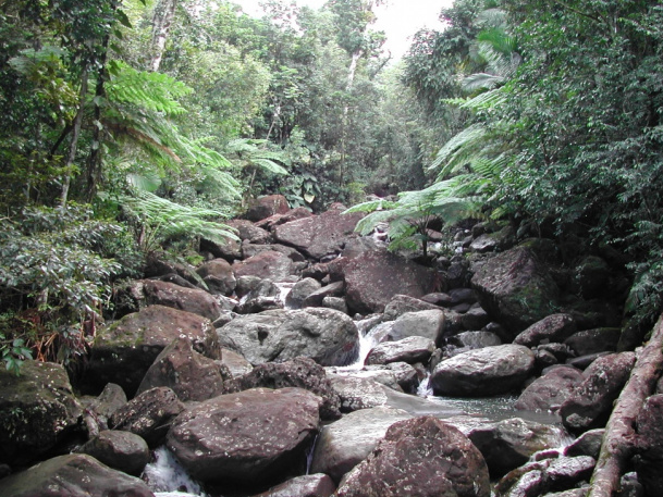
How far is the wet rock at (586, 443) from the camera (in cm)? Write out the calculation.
Opposite edges: (565, 448), (600, 448)
Physical size ≈ 30.4 cm
Size in pixels = 600 - 565 = 35 px
Focal length ≈ 580 px
Depth = focal length · physical size / size in pixels = 580 · 30.4 / 35 = 503.8 cm
